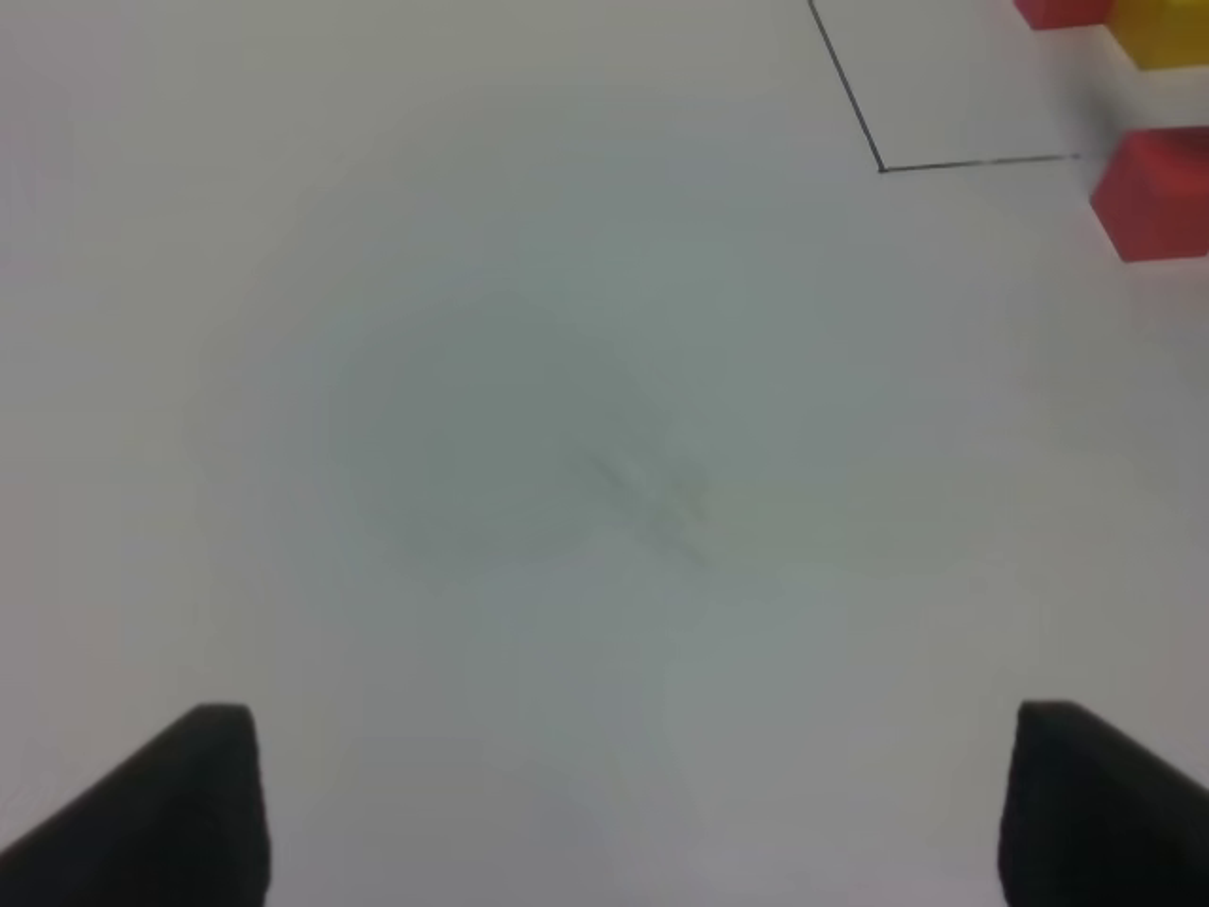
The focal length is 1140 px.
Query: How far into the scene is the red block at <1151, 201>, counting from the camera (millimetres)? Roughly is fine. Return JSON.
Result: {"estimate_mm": 498}
